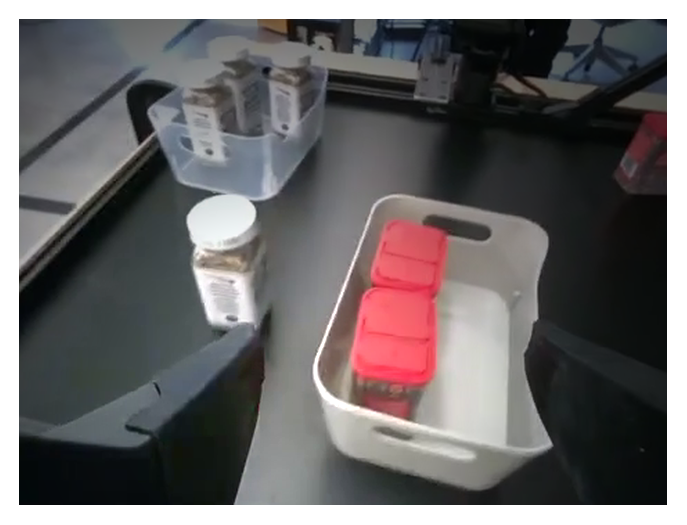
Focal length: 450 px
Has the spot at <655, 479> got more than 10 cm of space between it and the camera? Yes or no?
no
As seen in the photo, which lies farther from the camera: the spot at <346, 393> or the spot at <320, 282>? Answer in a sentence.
The spot at <320, 282> is further away.
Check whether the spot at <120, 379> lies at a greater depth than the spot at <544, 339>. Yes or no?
yes
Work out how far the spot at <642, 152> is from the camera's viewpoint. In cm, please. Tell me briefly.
Somewhere near 50.7 cm.
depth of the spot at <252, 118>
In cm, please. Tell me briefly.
About 52.7 cm.
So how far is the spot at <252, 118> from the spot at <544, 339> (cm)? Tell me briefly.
Close to 49.3 cm.
